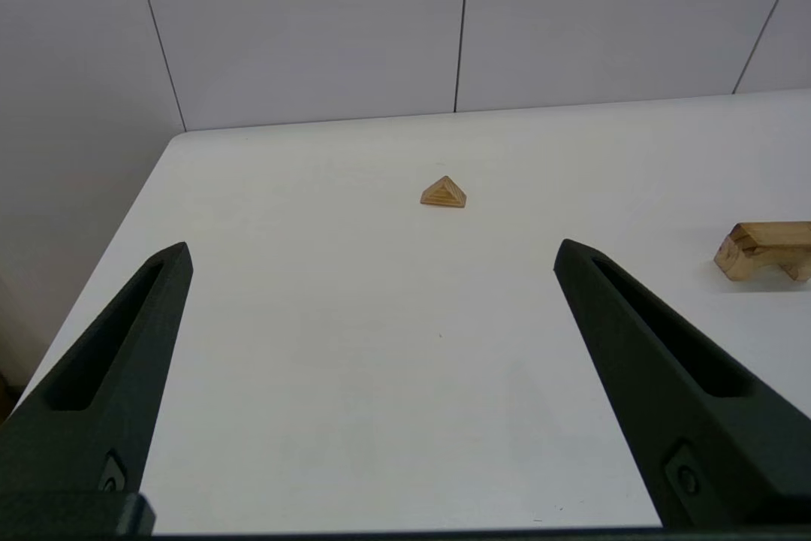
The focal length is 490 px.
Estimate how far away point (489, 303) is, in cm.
40.8
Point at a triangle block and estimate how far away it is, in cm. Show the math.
Pixel: (443, 194)
Endpoints: (425, 189), (463, 192)
Size in the image = sqrt((463 - 425)**2 + (192 - 189)**2) = 38 px
Physical size ~ 4.1 cm
Distance = focal length * physical size / size in the image = 490 * 4.1 / 38 = 52.9 cm
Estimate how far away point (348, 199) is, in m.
0.546
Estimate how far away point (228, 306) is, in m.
0.426
